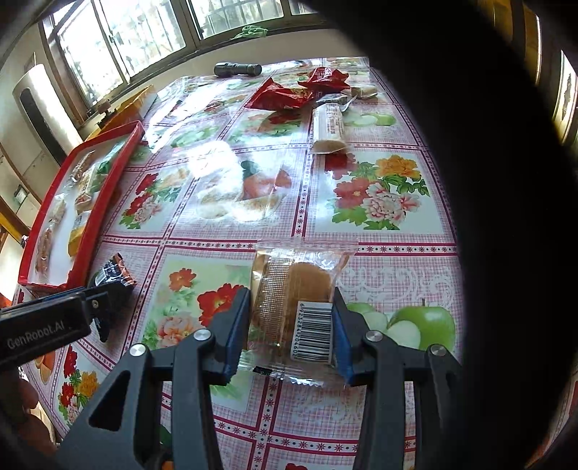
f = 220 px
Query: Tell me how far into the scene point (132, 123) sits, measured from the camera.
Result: about 0.274 m
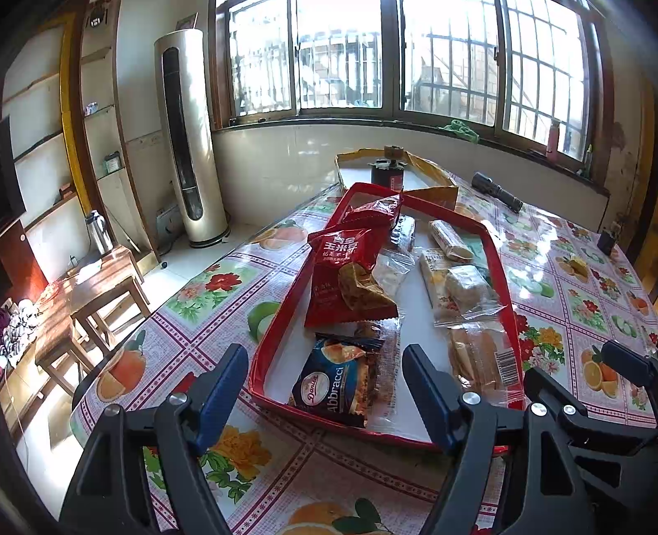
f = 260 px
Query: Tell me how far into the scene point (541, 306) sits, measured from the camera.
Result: about 0.250 m
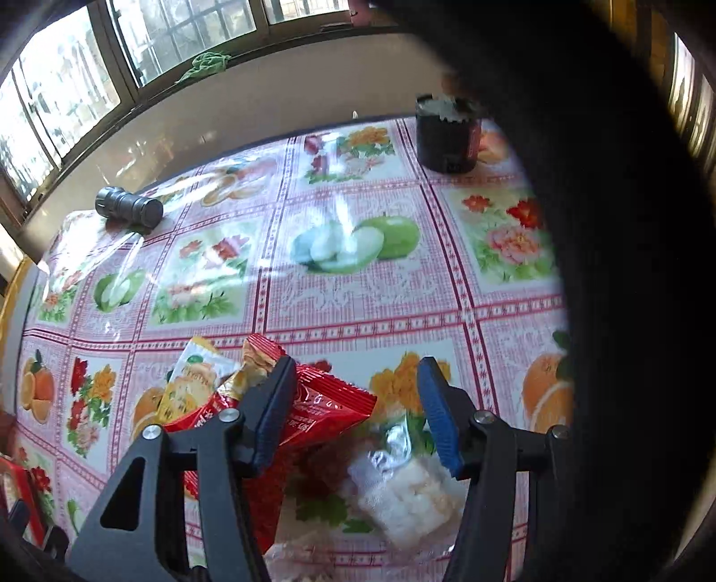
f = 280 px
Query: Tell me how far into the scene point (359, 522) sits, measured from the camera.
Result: about 0.093 m
